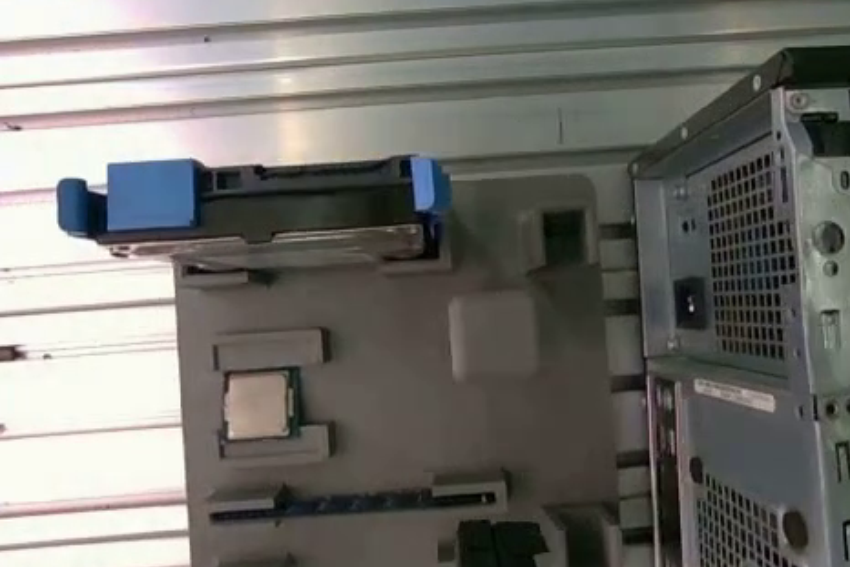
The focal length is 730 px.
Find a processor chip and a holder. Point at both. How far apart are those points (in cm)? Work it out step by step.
Processor chip: at (258, 402), depth: about 35.5 cm
Holder: at (400, 431), depth: about 36.5 cm
Gap in the image plane: about 7.1 cm
Depth gap = 36.5 - 35.5 = 1.0 cm
Distance = sqrt(gap in the image plane^2 + depth gap^2) = sqrt(7.1^2 + 1.0^2) = 7.2 cm
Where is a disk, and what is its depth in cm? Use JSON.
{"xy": [261, 205], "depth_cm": 22.1}
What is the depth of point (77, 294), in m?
0.37
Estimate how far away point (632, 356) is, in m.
0.38
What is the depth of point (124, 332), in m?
0.37
